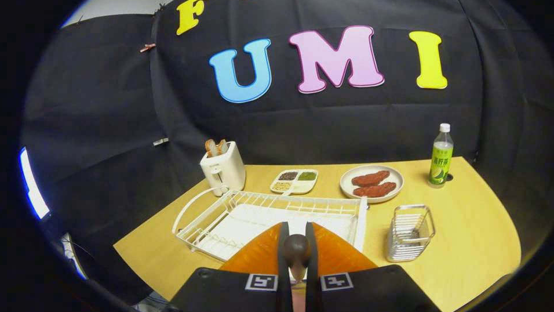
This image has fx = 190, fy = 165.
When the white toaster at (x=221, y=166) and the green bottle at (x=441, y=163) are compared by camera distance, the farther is the white toaster.
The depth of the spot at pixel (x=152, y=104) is 90cm.
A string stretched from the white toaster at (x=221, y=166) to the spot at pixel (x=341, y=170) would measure 42cm.
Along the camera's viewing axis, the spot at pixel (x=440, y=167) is 38cm out.
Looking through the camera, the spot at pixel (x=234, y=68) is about 75cm away.
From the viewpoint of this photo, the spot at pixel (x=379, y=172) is 56cm away.
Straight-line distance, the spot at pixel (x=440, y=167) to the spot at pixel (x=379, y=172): 21cm.
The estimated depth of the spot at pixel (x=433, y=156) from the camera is 40cm.
